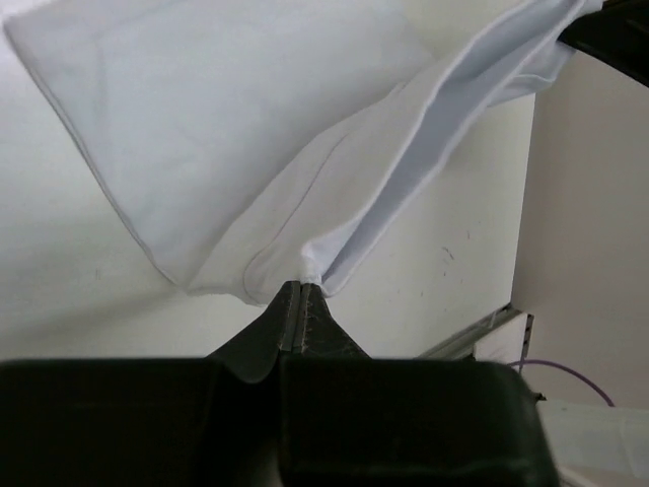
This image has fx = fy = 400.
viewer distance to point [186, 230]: 29 cm.
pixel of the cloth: [255, 152]
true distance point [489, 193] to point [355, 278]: 29 cm.
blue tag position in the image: Not in the image.
